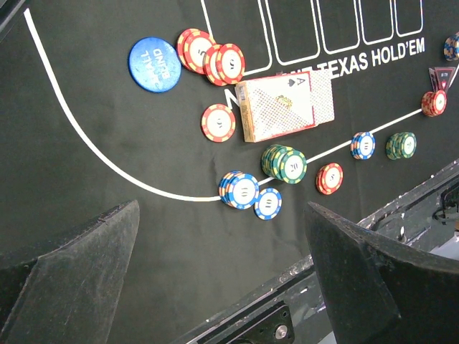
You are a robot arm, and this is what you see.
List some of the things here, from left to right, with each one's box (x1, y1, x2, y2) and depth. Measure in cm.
- blue poker chip: [128, 37, 181, 92], 25.9 cm
- red poker chip: [176, 28, 199, 70], 26.5 cm
- red poker chip: [184, 30, 216, 75], 27.0 cm
- red poker chip: [201, 104, 236, 143], 29.8 cm
- red poker chip: [204, 44, 227, 86], 27.6 cm
- red poker chip: [216, 44, 245, 85], 28.9 cm
- blue poker chip: [226, 173, 260, 210], 31.3 cm
- blue poker chip: [254, 188, 282, 220], 34.5 cm
- blue poker chip: [352, 132, 376, 160], 40.5 cm
- red poker chip: [432, 90, 447, 115], 46.8 cm

